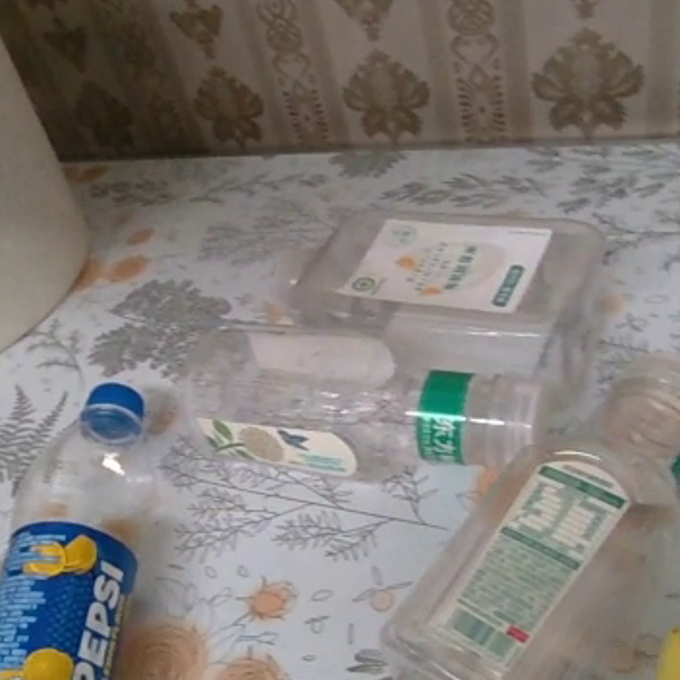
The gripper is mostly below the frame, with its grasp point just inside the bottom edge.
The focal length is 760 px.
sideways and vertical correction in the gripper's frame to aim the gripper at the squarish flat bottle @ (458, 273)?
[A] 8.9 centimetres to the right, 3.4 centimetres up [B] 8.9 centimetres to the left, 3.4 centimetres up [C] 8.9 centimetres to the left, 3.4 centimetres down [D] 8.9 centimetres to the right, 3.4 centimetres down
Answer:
D
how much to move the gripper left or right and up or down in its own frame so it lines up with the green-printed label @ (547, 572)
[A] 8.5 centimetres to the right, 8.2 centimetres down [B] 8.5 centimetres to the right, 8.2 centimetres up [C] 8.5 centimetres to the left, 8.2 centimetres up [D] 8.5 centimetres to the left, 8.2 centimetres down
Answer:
A
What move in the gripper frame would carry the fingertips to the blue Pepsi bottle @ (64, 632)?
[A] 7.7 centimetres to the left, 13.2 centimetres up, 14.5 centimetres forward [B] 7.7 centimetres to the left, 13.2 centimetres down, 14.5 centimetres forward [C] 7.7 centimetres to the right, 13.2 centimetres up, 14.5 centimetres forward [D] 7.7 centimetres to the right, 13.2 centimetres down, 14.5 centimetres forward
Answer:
B
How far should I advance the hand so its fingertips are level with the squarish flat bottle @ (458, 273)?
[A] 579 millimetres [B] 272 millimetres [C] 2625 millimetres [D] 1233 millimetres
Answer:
B
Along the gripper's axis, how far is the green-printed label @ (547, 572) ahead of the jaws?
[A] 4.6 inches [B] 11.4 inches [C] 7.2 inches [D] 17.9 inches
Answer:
A
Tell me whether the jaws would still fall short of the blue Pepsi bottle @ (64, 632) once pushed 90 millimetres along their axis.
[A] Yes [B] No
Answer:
A
